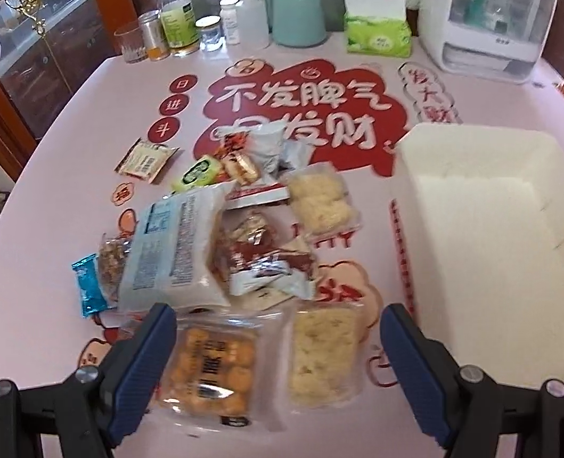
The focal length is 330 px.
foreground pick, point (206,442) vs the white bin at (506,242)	point (206,442)
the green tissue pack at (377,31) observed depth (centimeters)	52.0
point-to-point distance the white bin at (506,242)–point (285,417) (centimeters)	31.7
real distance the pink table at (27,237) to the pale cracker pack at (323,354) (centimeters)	45.2
